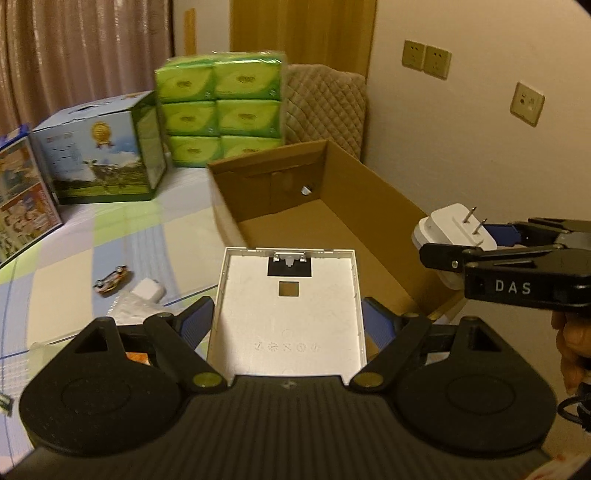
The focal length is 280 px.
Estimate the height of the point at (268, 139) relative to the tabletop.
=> 86 mm
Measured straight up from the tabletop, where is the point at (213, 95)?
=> 176 mm
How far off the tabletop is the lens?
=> 326 mm
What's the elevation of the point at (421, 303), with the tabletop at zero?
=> 19 mm
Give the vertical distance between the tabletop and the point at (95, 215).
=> 0 mm
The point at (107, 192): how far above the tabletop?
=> 27 mm
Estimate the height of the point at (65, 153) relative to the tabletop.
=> 133 mm
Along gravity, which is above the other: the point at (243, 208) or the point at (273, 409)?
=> The point at (273, 409)
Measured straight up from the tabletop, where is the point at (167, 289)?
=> 0 mm
